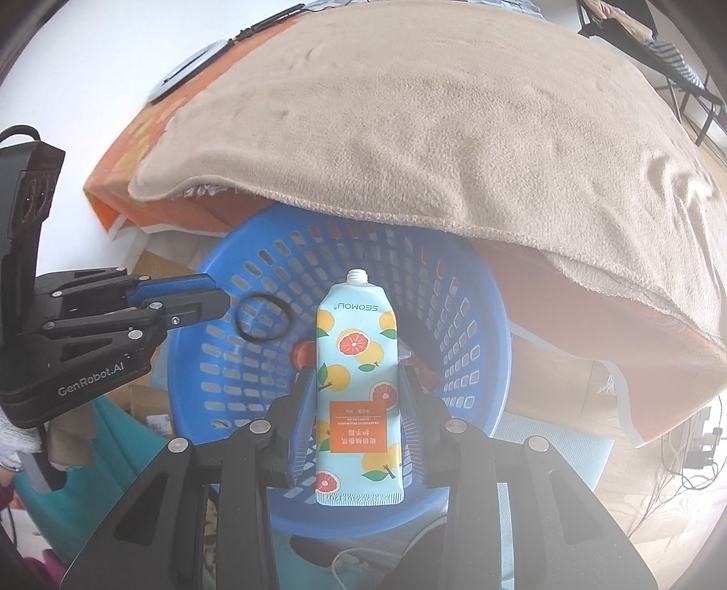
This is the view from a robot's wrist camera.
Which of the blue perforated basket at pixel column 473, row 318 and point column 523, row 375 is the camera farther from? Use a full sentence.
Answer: Depth comparison of the blue perforated basket at pixel column 473, row 318 and point column 523, row 375: the farther is point column 523, row 375.
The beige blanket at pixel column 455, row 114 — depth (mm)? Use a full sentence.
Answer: Looking through the camera, the beige blanket at pixel column 455, row 114 is about 135 mm away.
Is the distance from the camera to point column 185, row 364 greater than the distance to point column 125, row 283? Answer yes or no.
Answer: Yes.
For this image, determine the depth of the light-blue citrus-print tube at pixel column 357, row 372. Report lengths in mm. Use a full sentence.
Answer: Looking through the camera, the light-blue citrus-print tube at pixel column 357, row 372 is about 116 mm away.
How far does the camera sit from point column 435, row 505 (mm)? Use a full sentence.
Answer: From the lens, point column 435, row 505 is about 114 mm away.
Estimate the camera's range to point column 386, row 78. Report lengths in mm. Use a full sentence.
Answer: From where the picture was taken, point column 386, row 78 is about 160 mm away.
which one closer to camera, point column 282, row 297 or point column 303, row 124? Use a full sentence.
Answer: Of point column 282, row 297 and point column 303, row 124, the lower depth value goes to point column 303, row 124.
